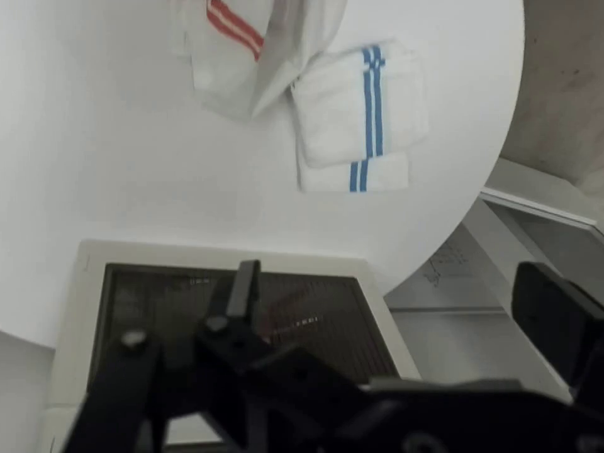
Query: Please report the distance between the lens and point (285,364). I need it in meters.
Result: 0.093
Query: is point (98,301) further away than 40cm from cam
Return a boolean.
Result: True
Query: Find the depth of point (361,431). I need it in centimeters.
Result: 7.5
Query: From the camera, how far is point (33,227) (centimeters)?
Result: 65.2
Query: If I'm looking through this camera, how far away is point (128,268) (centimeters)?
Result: 65.2
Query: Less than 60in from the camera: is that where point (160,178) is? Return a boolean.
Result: True
